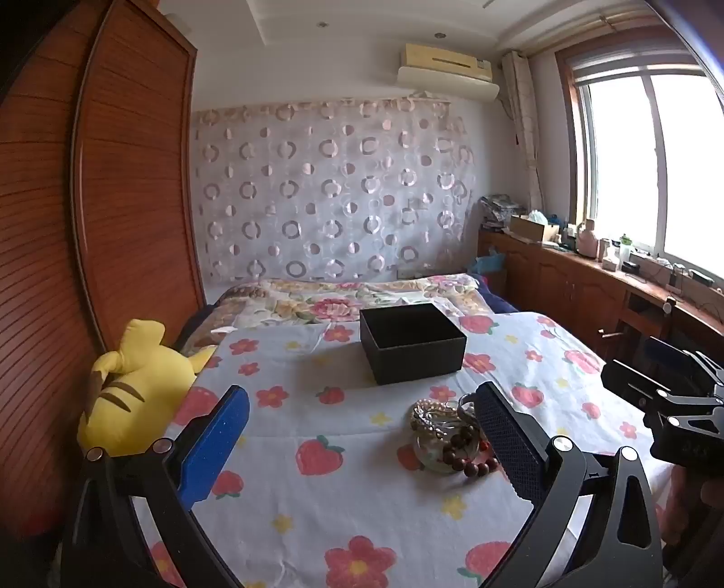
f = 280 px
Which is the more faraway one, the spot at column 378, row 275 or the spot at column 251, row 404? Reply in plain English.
My answer is the spot at column 378, row 275.
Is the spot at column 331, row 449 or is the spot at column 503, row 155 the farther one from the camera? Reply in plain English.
The spot at column 503, row 155, it's more distant.
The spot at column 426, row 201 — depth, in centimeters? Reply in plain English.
Depth: 211 cm.
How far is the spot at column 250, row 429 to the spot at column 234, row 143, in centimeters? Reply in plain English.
My estimate is 222 cm.
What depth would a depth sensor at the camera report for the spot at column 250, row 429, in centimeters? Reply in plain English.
About 28 cm from the camera.
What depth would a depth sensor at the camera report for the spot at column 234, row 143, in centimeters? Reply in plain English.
Around 174 cm.
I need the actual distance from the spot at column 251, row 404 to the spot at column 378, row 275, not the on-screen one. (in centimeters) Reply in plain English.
Best guess: 206 cm.
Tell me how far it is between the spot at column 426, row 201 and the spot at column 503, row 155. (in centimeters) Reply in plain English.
They're about 93 cm apart.
